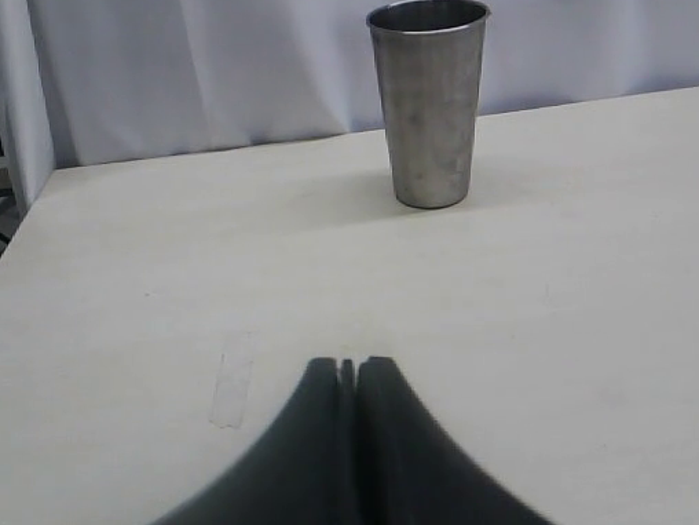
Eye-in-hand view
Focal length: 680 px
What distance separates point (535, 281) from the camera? about 44.9 cm
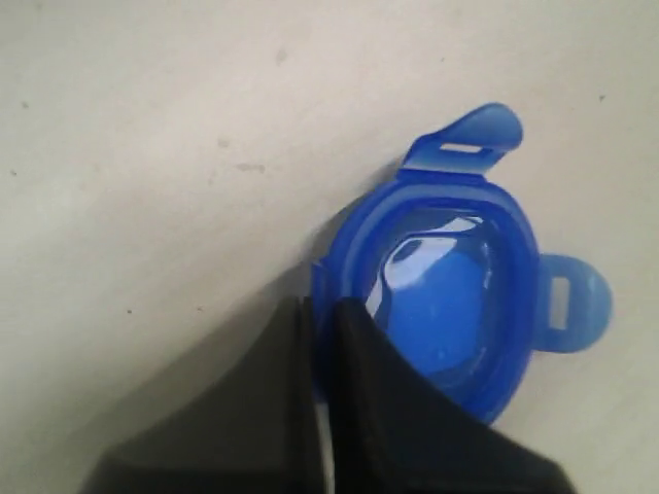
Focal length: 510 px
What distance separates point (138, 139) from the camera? about 14.6 cm
